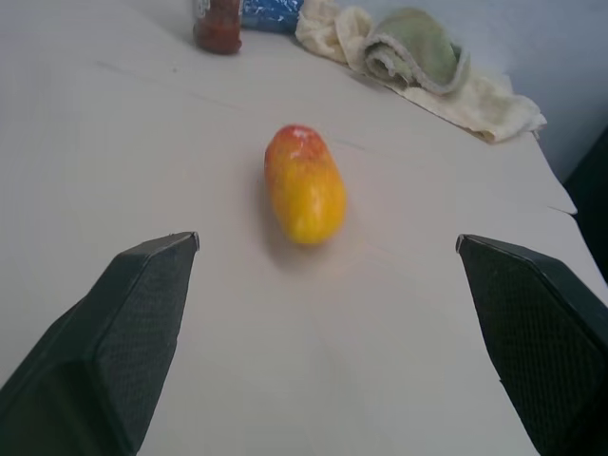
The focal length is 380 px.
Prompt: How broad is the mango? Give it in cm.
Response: 4.9 centimeters

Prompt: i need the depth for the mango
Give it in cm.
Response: 24.0 centimeters

